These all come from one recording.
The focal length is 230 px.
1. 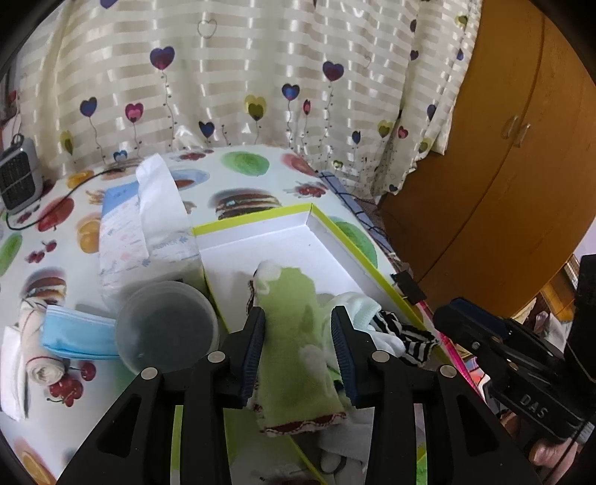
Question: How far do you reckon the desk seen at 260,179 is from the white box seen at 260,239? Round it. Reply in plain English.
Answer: The desk seen at 260,179 and the white box seen at 260,239 are 14 cm apart.

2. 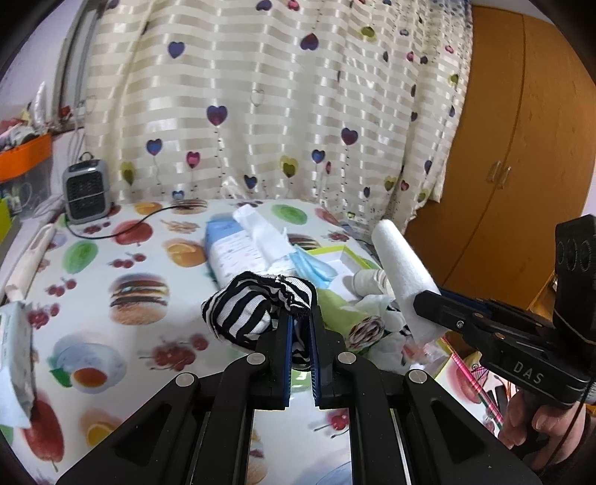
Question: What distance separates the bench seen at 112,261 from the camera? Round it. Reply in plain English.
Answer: The distance from the camera to the bench seen at 112,261 is 29 cm.

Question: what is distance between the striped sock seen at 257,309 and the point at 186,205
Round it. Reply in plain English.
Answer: The distance of the striped sock seen at 257,309 from the point at 186,205 is about 47 cm.

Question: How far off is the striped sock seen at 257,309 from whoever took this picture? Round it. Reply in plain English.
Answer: The estimated depth of the striped sock seen at 257,309 from the camera is 11 cm.

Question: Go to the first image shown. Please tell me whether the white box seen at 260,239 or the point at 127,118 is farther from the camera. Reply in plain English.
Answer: Of the white box seen at 260,239 and the point at 127,118, the one with the larger depth is the point at 127,118.

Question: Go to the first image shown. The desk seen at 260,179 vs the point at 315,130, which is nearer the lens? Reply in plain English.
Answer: Looking at the desk seen at 260,179 and the point at 315,130, the camera sits closer to the desk seen at 260,179.

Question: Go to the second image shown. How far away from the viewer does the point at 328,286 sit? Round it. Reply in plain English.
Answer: The camera sees the point at 328,286 at a depth of 37 cm.

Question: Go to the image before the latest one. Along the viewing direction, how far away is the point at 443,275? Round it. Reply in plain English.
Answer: Looking through the camera, the point at 443,275 is about 81 cm away.

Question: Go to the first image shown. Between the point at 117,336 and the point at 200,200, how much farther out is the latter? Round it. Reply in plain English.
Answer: The front-to-back separation from the point at 117,336 back to the point at 200,200 is 19 cm.

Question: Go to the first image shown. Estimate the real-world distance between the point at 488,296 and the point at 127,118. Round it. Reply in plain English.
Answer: In the real scene, the point at 488,296 and the point at 127,118 are separated by 123 cm, point to point.

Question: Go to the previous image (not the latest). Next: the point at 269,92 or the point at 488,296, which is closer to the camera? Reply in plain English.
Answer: Comparing the point at 269,92 and the point at 488,296, the smaller distance from the camera belongs to the point at 269,92.

